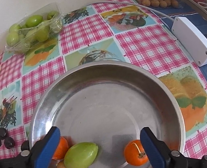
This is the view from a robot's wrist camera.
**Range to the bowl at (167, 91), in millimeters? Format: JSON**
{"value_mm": 161}

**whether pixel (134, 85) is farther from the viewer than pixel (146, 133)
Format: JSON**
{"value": true}

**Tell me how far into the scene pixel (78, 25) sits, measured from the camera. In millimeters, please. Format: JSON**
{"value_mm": 317}

